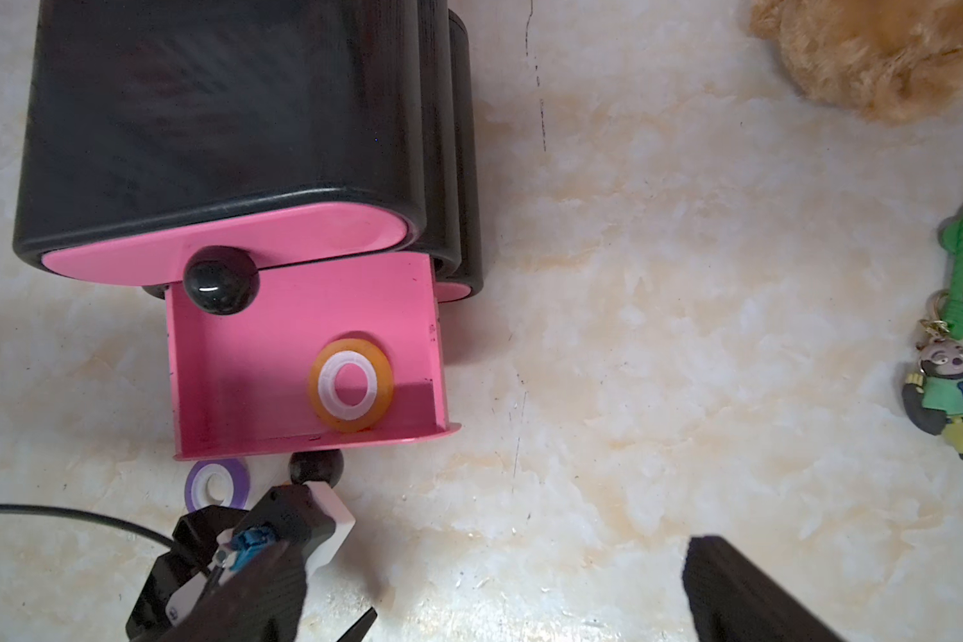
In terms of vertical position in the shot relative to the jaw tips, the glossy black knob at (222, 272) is further up.
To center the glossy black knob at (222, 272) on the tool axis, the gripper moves 4.9 inches left and 0.8 inches up.
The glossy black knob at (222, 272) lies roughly 6.9 inches from the fingertips.
